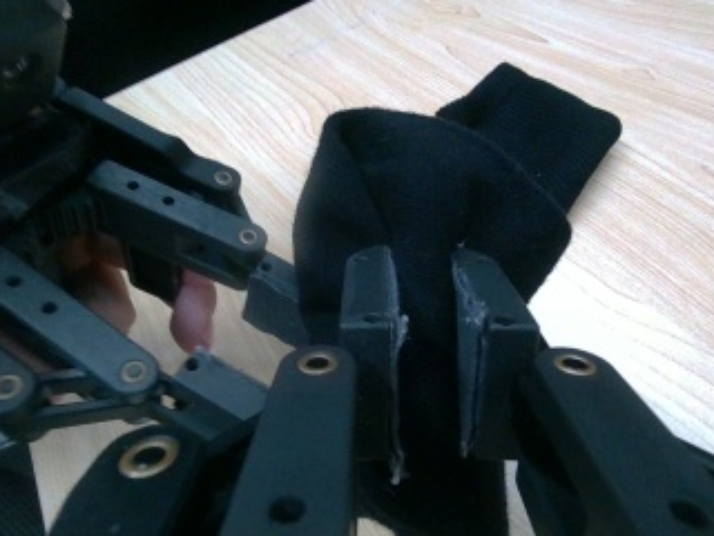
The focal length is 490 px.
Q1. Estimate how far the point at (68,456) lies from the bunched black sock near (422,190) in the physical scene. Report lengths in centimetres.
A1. around 21.2 centimeters

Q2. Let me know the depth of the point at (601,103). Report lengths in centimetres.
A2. around 30.2 centimeters

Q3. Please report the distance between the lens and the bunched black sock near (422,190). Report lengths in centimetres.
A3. around 9.1 centimeters

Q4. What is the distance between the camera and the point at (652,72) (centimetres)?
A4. around 31.3 centimeters

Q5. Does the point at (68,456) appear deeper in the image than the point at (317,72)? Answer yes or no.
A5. no

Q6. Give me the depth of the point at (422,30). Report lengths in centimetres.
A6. around 40.5 centimeters

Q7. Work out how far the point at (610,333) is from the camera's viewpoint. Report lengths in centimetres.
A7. around 20.5 centimeters

